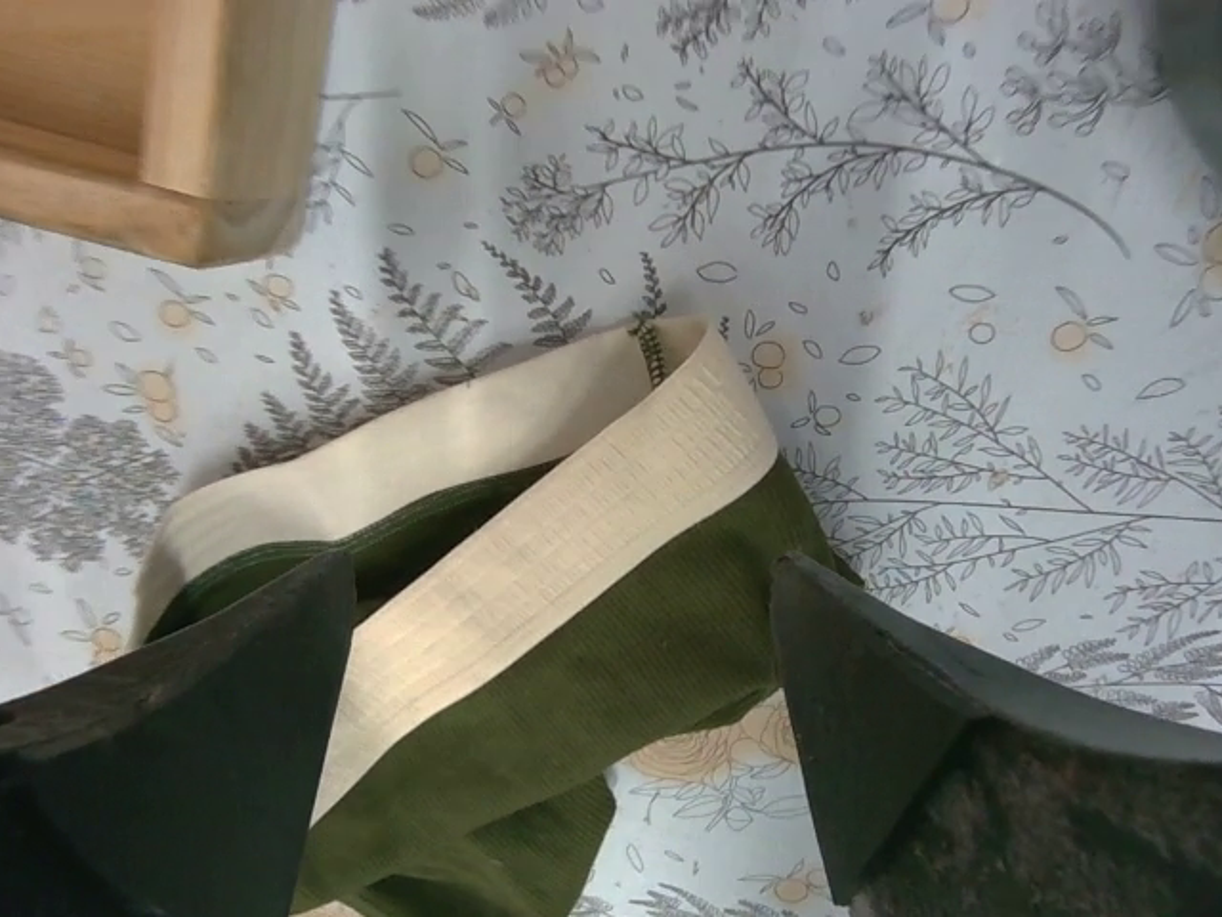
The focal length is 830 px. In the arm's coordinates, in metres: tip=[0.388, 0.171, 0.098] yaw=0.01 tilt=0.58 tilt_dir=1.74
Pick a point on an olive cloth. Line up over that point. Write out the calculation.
Olive cloth: at (566, 507)
Spot straight below the gripper: (590, 455)
Error right in the image ≈ -0.006 m
Error up in the image ≈ -0.014 m
Image right, in the arm's axes = (cos(yaw), sin(yaw)) = (cos(0.01), sin(0.01)) = (1.000, 0.010)
Image up, in the arm's axes = (-sin(yaw), cos(yaw)) = (-0.010, 1.000)
Move = error right * image right + error up * image up = -0.006 * (1.000, 0.010) + (-0.014) * (-0.010, 1.000) = (-0.006, -0.014) m
New position = tip + move = (0.388, 0.171) + (-0.006, -0.014) = (0.382, 0.157) m
Length of the move = sqrt((-0.006)^2 + (-0.014)^2) = 0.015 m
Lined up to begin with (within 0.02 m)? 0.015 < 0.02, so yes
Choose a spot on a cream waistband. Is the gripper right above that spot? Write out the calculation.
Cream waistband: at (667, 447)
Spot straight below the gripper: (590, 455)
Error right in the image ≈ 0.019 m
Error up in the image ≈ 0.002 m
Image right, in the arm's axes = (cos(yaw), sin(yaw)) = (cos(0.01), sin(0.01)) = (1.000, 0.010)
Image up, in the arm's axes = (-sin(yaw), cos(yaw)) = (-0.010, 1.000)
Move = error right * image right + error up * image up = 0.019 * (1.000, 0.010) + 0.002 * (-0.010, 1.000) = (0.019, 0.002) m
New position = tip + move = (0.388, 0.171) + (0.019, 0.002) = (0.407, 0.173) m
Length of the move = sqrt(0.019^2 + 0.002^2) = 0.019 m
Lined up (within 0.02 m)? 0.019 < 0.02, so yes
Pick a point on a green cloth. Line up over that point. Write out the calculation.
Green cloth: at (464, 831)
Spot straight below the gripper: (590, 455)
Error right in the image ≈ -0.038 m
Error up in the image ≈ -0.123 m
Image right, in the arm's axes = (cos(yaw), sin(yaw)) = (cos(0.01), sin(0.01)) = (1.000, 0.010)
Image up, in the arm's axes = (-sin(yaw), cos(yaw)) = (-0.010, 1.000)
Move = error right * image right + error up * image up = -0.038 * (1.000, 0.010) + (-0.123) * (-0.010, 1.000) = (-0.037, -0.123) m
New position = tip + move = (0.388, 0.171) + (-0.037, -0.123) = (0.351, 0.048) m
Length of the move = sqrt((-0.037)^2 + (-0.123)^2) = 0.128 m
Lined up to begin with (within 0.02 m)? 0.128 >= 0.02, so no
